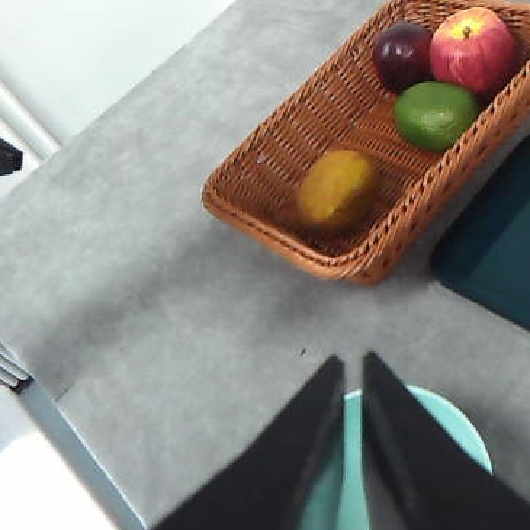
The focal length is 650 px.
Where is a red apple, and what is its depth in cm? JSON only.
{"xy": [472, 53], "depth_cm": 50.9}
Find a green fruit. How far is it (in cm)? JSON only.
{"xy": [433, 112], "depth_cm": 50.0}
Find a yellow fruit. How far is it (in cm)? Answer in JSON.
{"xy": [336, 192], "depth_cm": 49.9}
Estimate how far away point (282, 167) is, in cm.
57.4
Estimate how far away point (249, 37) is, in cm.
80.1
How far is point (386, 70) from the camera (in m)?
0.567
